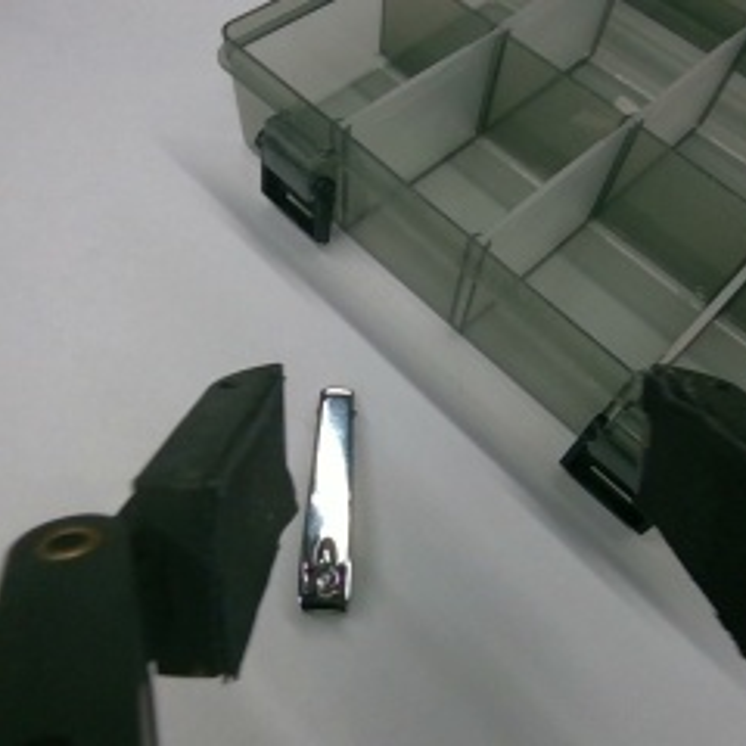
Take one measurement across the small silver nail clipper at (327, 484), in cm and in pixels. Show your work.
Real size ≈ 5.5 cm
Edges: (324, 607), (330, 389)
Size in the image = √((330 − 324)² + (607 − 389)²) = 218 px
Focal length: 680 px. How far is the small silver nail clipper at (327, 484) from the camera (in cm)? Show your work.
Depth = focal length × real size ÷ size in the image = 680 × 5.5 ÷ 218 = 17.2 cm
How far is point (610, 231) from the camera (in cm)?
21.3
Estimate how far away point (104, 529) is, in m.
0.067
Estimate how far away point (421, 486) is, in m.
0.172
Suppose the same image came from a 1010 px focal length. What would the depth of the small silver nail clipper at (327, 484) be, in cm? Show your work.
Depth = focal length × real size ÷ size in the image = 1010 × 5.5 ÷ 218 = 25.5 cm
